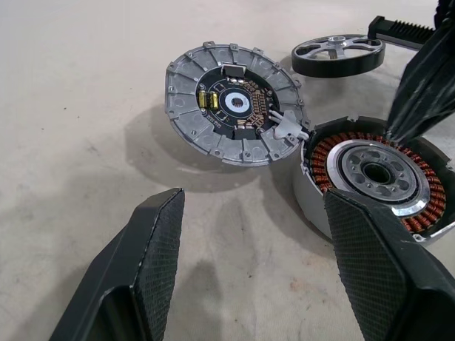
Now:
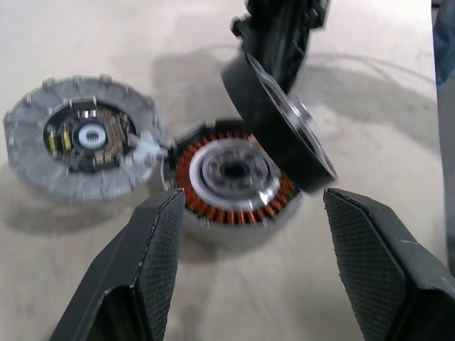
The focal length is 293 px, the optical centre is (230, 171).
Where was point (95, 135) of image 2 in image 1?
[240, 103]
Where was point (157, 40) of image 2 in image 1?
[290, 36]
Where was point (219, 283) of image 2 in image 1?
[340, 287]
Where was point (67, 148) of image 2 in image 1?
[214, 108]
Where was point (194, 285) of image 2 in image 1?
[312, 281]
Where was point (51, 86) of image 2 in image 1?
[210, 49]
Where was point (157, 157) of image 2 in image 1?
[298, 138]
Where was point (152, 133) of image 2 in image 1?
[296, 114]
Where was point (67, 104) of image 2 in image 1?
[220, 68]
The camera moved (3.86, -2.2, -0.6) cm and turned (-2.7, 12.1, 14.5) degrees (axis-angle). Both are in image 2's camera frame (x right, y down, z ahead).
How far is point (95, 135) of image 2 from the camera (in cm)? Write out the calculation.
Match in image 1: (240, 103)
Lens distortion: small
With the camera's turn undone = (240, 103) rotated by (2.7, -12.1, -14.5) degrees = (158, 94)
Parallax in x = 158 − 95 = 63 px
Pixels from centre = 158 − 230 = -72 px
Depth = (focal length × move right − pixels from centre × move ahead) ÷ parallax = (293 × 3.86 − (-72) × (-0.6)) ÷ 63 = (1130.98 − 43.2) ÷ 63 = 1087.78 ÷ 63 = 17.3 cm
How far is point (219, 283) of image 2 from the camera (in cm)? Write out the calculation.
Match in image 1: (340, 287)
Lens distortion: small
With the camera's turn undone = (340, 287) rotated by (2.7, -12.1, -14.5) degrees = (295, 244)
Parallax in x = 295 − 219 = 76 px
Pixels from centre = 295 − 230 = 65 px
Depth = (focal length × move right − pixels from centre × move ahead) ÷ parallax = (293 × 3.86 − 65 × (-0.6)) ÷ 76 = (1130.98 − (-39)) ÷ 76 = 1169.98 ÷ 76 = 15.4 cm
